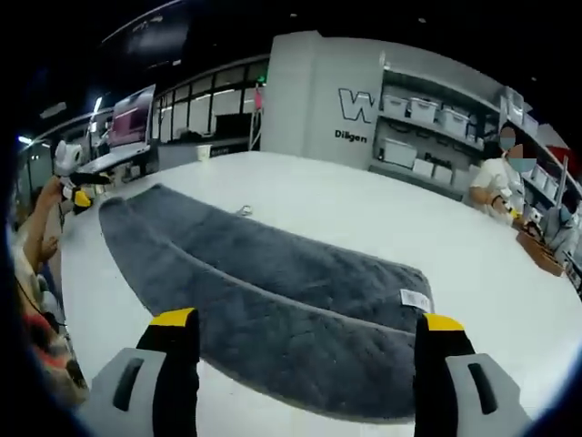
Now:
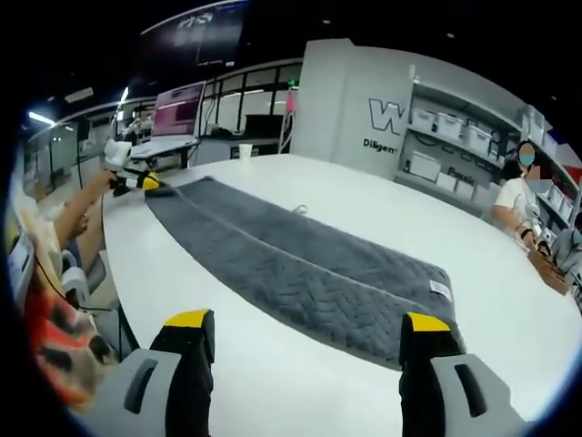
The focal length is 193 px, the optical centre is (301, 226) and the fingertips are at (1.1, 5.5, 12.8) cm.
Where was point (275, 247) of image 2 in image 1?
[201, 262]
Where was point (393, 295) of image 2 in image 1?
[345, 317]
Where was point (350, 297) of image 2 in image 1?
[281, 325]
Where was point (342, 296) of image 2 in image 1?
[269, 324]
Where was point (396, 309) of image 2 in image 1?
[348, 338]
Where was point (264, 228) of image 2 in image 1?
[196, 239]
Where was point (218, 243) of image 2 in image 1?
[147, 262]
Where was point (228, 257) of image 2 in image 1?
[153, 277]
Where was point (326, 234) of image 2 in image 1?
[266, 239]
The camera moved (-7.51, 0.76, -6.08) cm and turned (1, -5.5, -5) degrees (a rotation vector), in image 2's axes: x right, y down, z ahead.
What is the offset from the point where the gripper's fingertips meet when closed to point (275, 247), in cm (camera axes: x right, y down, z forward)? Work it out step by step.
Same point in image 1: (201, 262)
Lens distortion: too large to triangulate
Estimated depth ≈ 31.0 cm
Right of the camera = (x - centre x) * depth / focal length = (275 - 301) * 31.0 / 193 = -4.2 cm
Down from the camera = (y - centre y) * depth / focal length = (247 - 226) * 31.0 / 193 = 3.4 cm
From the fingertips = (right, down, depth) - fingertips = (-4.2, 3.4, 31.0) - (1.1, 5.5, 12.8) = (-5.3, -2.1, 18.2) cm
Between the fingers? no
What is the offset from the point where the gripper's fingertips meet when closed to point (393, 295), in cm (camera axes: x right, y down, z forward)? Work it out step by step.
Same point in image 1: (345, 317)
Lens distortion: too large to triangulate
Estimated depth ≈ 23.9 cm
Right of the camera ≈ 13.0 cm
Down from the camera ≈ 9.7 cm
From the fingertips = (right, down, depth) - fingertips = (13.0, 9.7, 23.9) - (1.1, 5.5, 12.8) = (11.9, 4.2, 11.1) cm
Between the fingers? no
